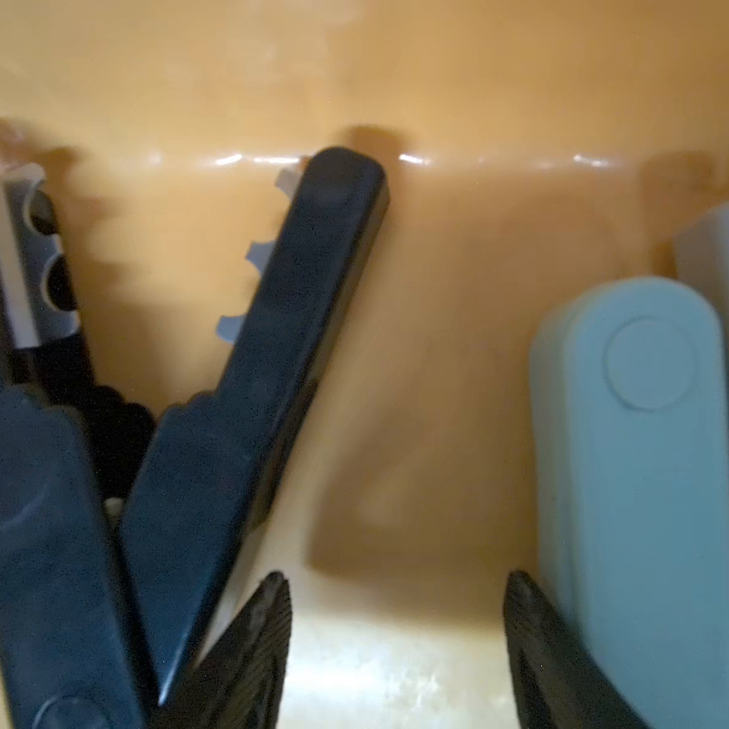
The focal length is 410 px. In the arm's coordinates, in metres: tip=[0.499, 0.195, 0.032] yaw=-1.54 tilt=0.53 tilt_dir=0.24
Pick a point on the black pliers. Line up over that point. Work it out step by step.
Black pliers: pixel (25, 472)
Going straight down, the gripper lands at: (405, 573)
Offset right in the picture ≈ -0.077 m
Offset up in the picture ≈ 0.027 m
Picture right, in the arm's axes = (cos(yaw), sin(yaw)) = (cos(-1.54), sin(-1.54)) = (0.031, -1.000)
Picture up, in the arm's axes = (-sin(yaw), cos(yaw)) = (1.000, 0.031)
Move = offset right · picture right + offset up · picture up = -0.077 · (0.031, -1.000) + 0.027 · (1.000, 0.031) = (0.025, 0.078) m
Target = tip + move = (0.499, 0.195) + (0.025, 0.078) = (0.524, 0.273) m
Length of the move = √(0.025² + 0.078²) = 0.082 m
Lined up to begin with (within 0.02 m)? 0.082 ≥ 0.02, so no
